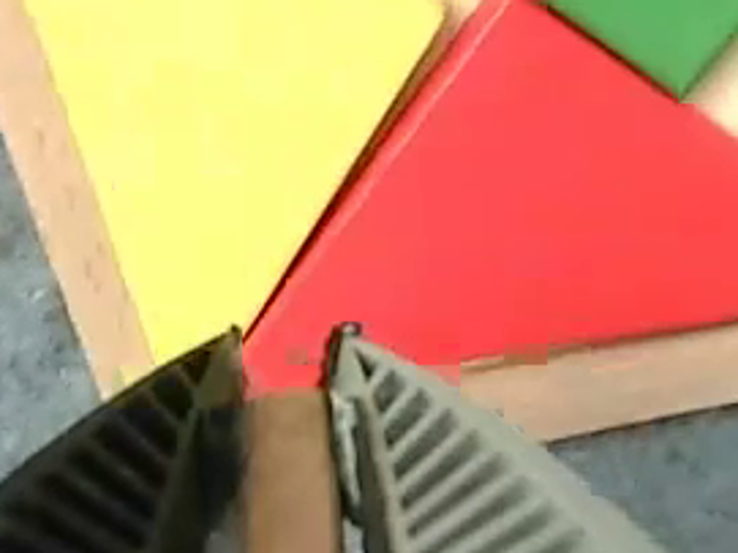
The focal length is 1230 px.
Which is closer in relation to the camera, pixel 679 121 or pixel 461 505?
pixel 461 505

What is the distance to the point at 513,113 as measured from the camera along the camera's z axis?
5.91 inches

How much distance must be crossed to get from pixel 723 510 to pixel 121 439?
10.5 cm

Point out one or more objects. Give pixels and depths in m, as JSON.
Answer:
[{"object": "red triangle", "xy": [573, 205], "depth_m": 0.156}, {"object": "yellow triangle", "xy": [183, 53], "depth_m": 0.146}]

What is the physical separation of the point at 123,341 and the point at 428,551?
7.6 centimetres

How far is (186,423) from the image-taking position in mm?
116

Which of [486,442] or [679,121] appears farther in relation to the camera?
[679,121]

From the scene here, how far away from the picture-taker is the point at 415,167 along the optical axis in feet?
0.50

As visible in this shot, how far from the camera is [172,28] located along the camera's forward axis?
5.71 inches

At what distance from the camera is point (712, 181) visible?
6.07 inches

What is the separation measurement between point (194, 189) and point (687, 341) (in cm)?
6.8

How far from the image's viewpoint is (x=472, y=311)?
6.40 inches

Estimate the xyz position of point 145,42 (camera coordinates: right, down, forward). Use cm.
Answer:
(-2.7, -2.8, 14.6)

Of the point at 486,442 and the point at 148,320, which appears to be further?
the point at 148,320

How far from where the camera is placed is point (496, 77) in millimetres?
148

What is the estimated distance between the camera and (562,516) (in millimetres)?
100

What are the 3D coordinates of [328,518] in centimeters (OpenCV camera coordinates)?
(-0.4, 2.4, 12.4)
